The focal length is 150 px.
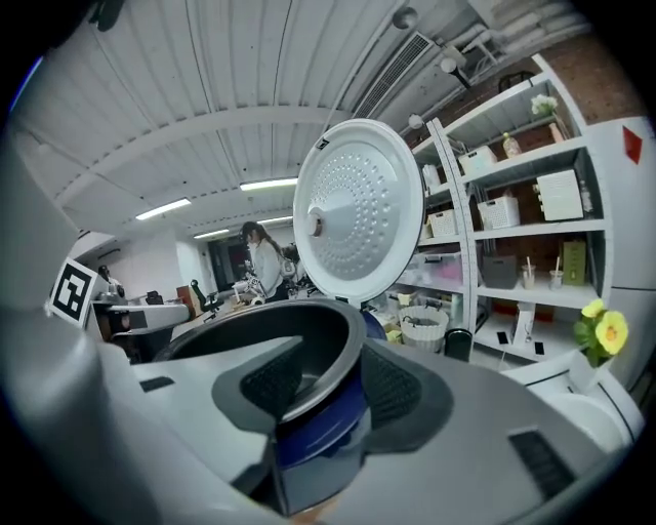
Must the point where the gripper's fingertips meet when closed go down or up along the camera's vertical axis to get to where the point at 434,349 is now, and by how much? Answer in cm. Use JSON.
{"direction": "down", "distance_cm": 62.7}

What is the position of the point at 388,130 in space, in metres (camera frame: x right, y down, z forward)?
(0.057, -0.134, 0.122)

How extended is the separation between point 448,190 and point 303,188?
4.221 ft

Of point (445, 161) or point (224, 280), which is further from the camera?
point (224, 280)

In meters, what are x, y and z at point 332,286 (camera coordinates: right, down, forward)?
(0.001, 0.038, 0.257)

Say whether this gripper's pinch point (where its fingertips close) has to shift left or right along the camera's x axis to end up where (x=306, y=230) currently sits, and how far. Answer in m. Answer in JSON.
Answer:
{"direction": "left", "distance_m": 0.042}

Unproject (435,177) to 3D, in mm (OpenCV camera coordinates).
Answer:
(926, -775, 1136)

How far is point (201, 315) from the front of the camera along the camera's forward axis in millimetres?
3658

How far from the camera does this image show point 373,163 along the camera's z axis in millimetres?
166

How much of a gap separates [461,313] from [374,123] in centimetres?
157.0

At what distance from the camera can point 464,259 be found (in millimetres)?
962

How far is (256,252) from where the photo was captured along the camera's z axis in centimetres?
149.1

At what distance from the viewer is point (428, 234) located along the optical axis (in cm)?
133.7

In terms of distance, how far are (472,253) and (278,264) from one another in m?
1.678

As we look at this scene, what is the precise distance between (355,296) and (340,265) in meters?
0.077

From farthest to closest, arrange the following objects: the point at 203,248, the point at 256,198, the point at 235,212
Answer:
the point at 203,248
the point at 235,212
the point at 256,198

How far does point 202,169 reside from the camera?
1.868 metres

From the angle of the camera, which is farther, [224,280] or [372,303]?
[224,280]

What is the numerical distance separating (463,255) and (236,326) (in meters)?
1.378

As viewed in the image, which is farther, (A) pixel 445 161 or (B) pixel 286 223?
(B) pixel 286 223

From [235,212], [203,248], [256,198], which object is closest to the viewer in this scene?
[256,198]

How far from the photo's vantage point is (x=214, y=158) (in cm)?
176.0

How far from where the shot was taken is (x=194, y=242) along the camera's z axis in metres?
4.426

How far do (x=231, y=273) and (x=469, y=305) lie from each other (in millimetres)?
6417

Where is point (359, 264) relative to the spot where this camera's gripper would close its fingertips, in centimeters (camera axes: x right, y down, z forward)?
(4.6, -5.3, 11.5)

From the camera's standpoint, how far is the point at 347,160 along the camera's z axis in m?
0.193

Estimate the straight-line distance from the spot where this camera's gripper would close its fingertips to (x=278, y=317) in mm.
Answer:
122
